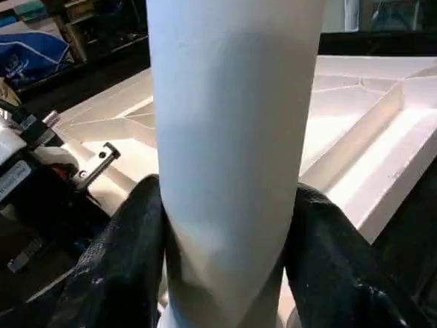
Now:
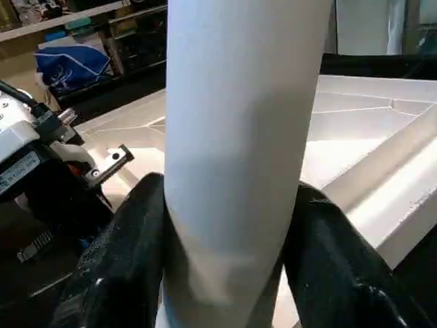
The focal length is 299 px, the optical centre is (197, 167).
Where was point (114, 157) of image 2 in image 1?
[101, 156]
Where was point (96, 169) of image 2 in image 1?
[83, 170]
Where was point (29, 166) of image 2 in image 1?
[20, 175]
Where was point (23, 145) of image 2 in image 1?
[11, 154]
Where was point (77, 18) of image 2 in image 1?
[26, 1]
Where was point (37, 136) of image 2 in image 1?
[24, 144]
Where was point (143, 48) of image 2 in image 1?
[103, 33]
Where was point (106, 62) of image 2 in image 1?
[65, 49]
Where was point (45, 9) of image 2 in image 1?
out of view
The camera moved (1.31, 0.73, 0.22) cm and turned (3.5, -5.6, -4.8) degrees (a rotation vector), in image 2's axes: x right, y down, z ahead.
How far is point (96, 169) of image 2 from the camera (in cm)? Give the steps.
Match in image 1: (83, 170)
Lens distortion: small
With the camera's turn undone = (83, 170) rotated by (-3.5, 5.6, 4.8) degrees = (115, 180)
Shift in x = 115 - 96 = 19 px
Pixels from centre = 115 - 197 = -82 px
Depth = (focal length × move right - pixels from centre × move ahead) / shift = (299 × 1.31 - (-82) × 0.22) / 19 = (391.69 - (-18.04)) / 19 = 409.73 / 19 = 21.6 cm
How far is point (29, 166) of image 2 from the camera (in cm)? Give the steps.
Match in image 1: (20, 175)
Lens distortion: small
With the camera's turn undone = (20, 175) rotated by (-3.5, 5.6, 4.8) degrees = (56, 179)
Shift in x = 56 - 29 = 27 px
Pixels from centre = 56 - 197 = -141 px
Depth = (focal length × move right - pixels from centre × move ahead) / shift = (299 × 1.31 - (-141) × 0.22) / 27 = (391.69 - (-31.02)) / 27 = 422.71 / 27 = 15.7 cm
